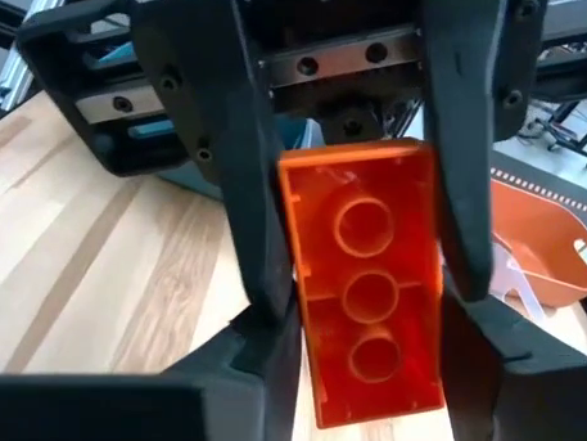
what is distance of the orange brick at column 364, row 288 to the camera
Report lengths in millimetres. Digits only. 91
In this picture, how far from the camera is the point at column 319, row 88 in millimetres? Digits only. 133
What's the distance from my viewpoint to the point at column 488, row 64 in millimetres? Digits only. 84
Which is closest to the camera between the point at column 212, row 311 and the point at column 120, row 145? point at column 120, row 145
